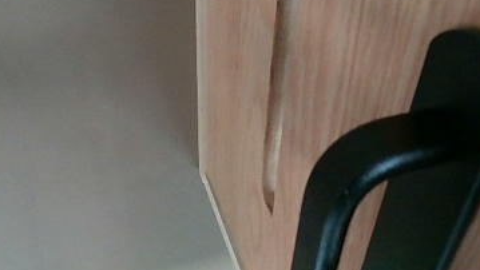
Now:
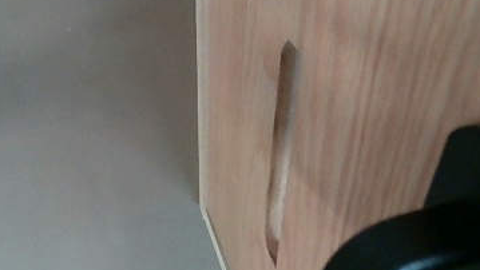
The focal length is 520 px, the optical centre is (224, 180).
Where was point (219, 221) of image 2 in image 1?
[218, 181]
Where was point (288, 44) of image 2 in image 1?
out of view
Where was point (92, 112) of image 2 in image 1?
[93, 73]
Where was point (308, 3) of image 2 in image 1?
out of view
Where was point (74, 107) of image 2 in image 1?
[75, 68]
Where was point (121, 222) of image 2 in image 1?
[121, 185]
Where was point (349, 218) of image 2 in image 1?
hidden
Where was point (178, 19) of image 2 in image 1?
out of view
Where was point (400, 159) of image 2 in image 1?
[387, 80]
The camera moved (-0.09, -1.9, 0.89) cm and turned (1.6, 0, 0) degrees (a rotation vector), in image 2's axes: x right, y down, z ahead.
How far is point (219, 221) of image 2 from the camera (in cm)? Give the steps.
Match in image 1: (218, 181)
Lens distortion: small
Corrected for the turn = (218, 181) rotated by (-1.6, 0, 0) degrees = (218, 196)
Disparity in y = 196 - 221 = -25 px
Pixels from centre = 196 - 180 = 16 px
Depth = (focal length * move down - pixels from centre * move ahead) / disparity = (520 * (-1.9) - 16 * 0.89) / (-25) = (-988 - 14.24) / (-25) = -1002.24 / (-25) = 40.1 cm
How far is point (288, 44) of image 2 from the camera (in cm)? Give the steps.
Match in image 1: out of view, so can't triangulate
Depth by eye ≈ 20.6 cm
